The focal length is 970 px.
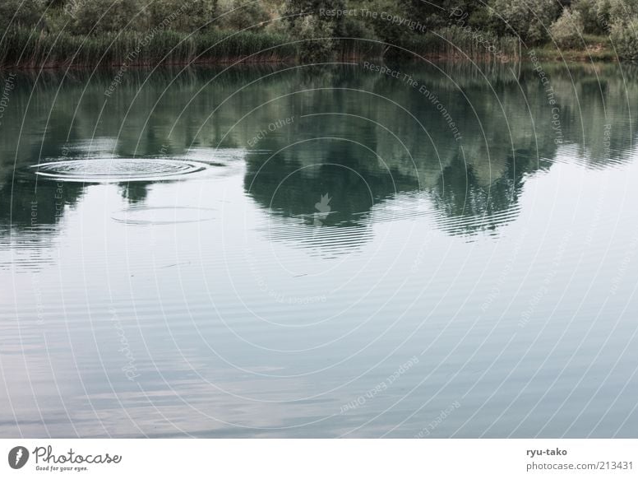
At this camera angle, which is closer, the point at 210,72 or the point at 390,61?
the point at 210,72

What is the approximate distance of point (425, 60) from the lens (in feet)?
203

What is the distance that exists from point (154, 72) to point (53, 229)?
116ft

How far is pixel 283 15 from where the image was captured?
180 feet

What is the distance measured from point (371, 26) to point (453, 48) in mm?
5289

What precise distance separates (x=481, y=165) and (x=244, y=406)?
14426 millimetres

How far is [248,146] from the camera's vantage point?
23.5 meters

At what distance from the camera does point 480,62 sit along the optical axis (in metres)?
60.5

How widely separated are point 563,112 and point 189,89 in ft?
49.5

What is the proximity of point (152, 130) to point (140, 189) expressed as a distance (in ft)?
28.5

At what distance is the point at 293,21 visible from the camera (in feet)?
184

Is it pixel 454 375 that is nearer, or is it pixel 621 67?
pixel 454 375

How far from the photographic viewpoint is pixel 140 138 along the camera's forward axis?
2502cm

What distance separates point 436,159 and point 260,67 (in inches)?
1253

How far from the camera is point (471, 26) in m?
62.0

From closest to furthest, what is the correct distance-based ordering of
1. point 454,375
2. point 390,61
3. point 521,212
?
point 454,375, point 521,212, point 390,61

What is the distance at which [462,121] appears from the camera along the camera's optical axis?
30196 mm

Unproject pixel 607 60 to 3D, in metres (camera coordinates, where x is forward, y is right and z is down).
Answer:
(63.56, 18.83, -11.69)

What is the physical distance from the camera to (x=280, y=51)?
55.7m

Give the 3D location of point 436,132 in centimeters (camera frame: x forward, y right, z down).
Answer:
(2721, 330, -298)

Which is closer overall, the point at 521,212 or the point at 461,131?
the point at 521,212

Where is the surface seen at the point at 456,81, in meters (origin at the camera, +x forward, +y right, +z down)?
(45.90, 6.50, -7.43)

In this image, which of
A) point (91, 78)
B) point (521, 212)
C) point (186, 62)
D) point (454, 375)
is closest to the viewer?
point (454, 375)
